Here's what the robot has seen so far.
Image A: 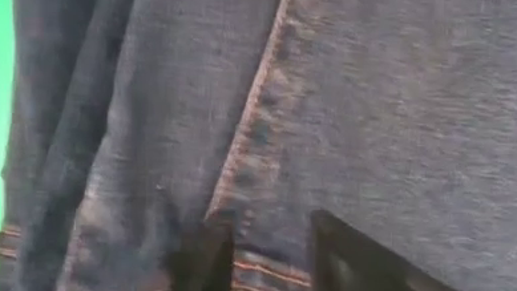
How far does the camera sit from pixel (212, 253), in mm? 77 millimetres
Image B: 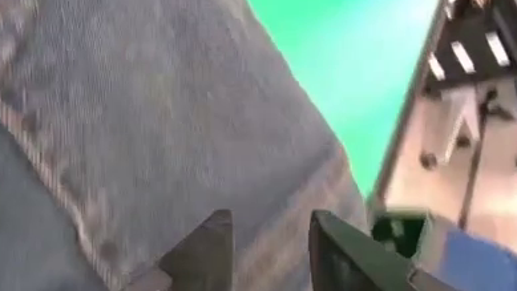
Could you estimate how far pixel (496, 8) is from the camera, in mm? 587 millimetres
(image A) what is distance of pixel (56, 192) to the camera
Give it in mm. 156 millimetres
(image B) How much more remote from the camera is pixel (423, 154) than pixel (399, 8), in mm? 1669 millimetres
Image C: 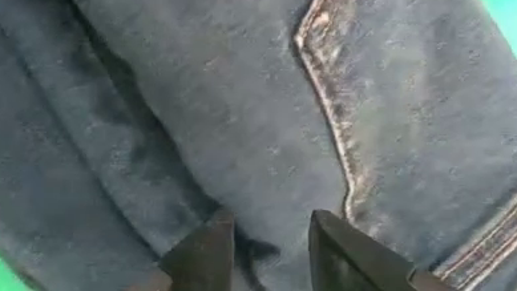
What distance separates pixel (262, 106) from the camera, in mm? 142 millimetres
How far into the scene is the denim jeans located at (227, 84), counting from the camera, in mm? 135 millimetres
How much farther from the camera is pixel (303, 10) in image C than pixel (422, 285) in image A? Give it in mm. 76 millimetres
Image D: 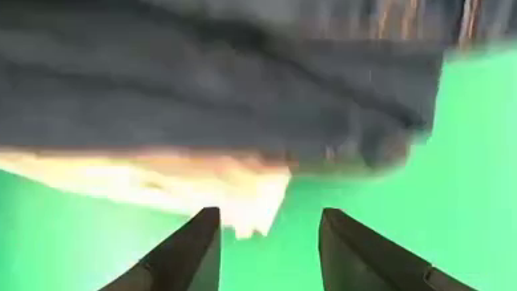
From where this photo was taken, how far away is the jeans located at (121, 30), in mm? 181 millimetres
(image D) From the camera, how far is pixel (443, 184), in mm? 259 millimetres
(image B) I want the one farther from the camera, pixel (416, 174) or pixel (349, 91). pixel (416, 174)
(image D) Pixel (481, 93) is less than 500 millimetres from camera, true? yes
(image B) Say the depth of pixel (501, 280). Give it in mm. 545 millimetres
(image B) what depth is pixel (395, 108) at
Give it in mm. 385 millimetres
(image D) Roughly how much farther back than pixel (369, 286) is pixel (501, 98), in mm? 191 millimetres
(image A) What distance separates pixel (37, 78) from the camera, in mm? 161 millimetres
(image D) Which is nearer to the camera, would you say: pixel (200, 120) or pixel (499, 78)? pixel (200, 120)
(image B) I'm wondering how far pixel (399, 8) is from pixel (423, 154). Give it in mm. 1793 millimetres
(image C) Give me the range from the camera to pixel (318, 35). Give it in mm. 149 millimetres
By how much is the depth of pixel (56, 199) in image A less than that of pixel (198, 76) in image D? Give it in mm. 31 millimetres
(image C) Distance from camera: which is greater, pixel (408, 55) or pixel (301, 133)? pixel (408, 55)
